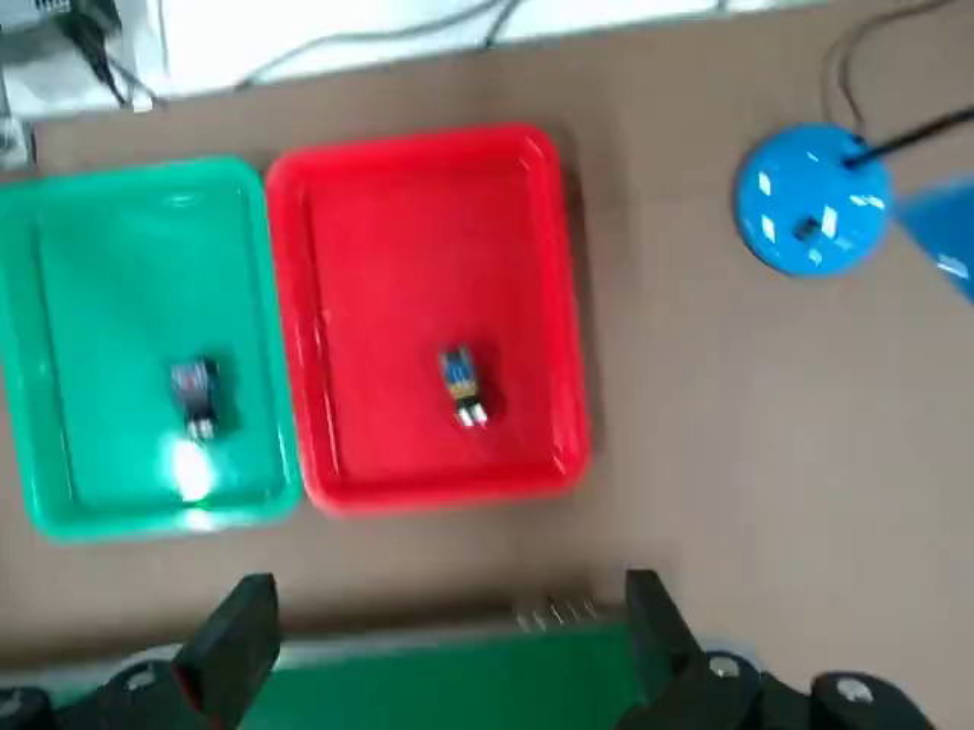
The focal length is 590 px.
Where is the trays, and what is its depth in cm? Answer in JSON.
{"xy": [556, 303], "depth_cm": 53.3}
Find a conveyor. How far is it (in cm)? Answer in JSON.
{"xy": [458, 677], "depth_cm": 50.6}
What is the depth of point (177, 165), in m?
0.53
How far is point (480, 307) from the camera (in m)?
0.56
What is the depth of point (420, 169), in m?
0.55
